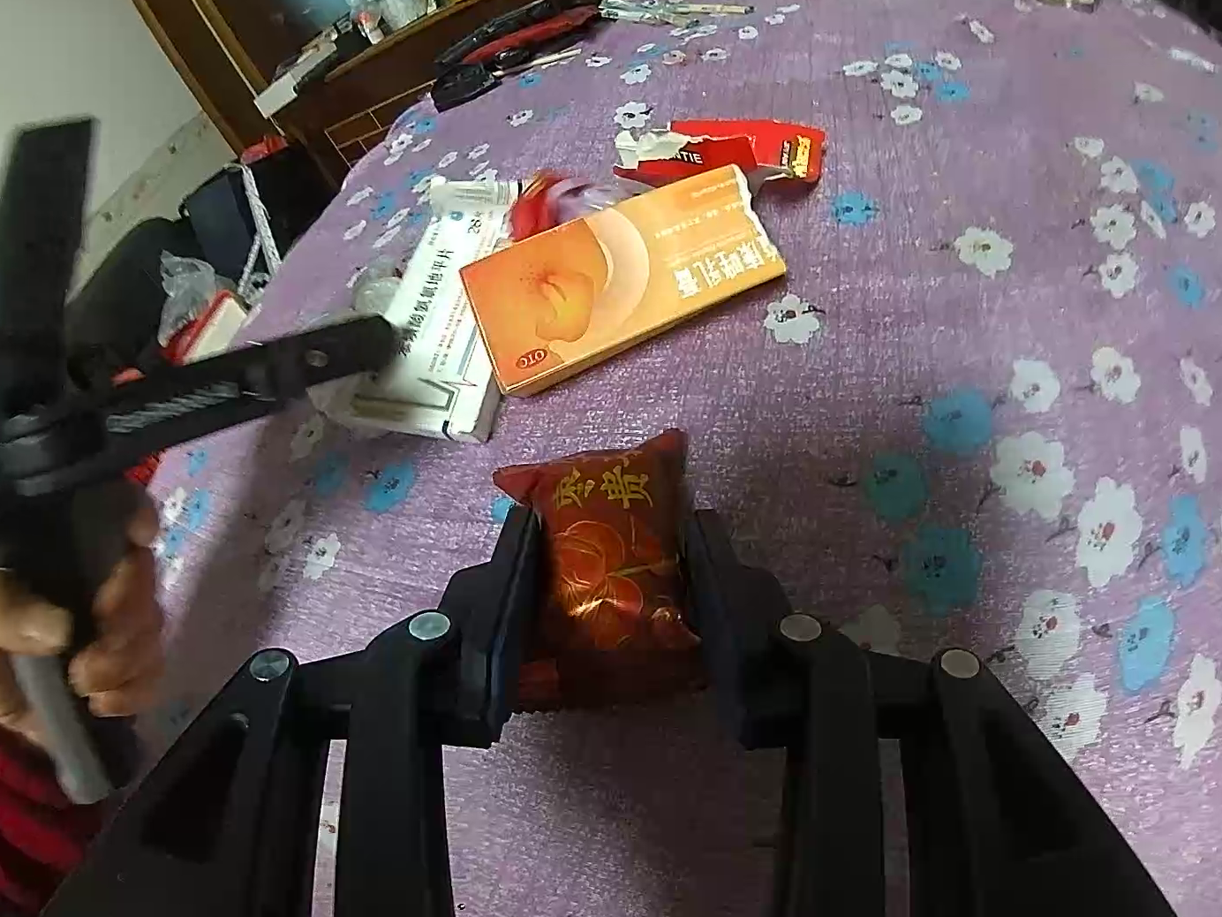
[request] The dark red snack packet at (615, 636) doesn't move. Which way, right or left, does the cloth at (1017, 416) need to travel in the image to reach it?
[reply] left
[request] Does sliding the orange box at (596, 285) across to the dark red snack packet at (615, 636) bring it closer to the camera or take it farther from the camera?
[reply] closer
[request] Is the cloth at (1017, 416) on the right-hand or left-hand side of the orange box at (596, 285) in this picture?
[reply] right
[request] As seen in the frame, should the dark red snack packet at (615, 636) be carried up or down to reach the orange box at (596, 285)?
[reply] up
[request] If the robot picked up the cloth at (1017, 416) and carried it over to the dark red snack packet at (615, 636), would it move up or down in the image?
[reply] down
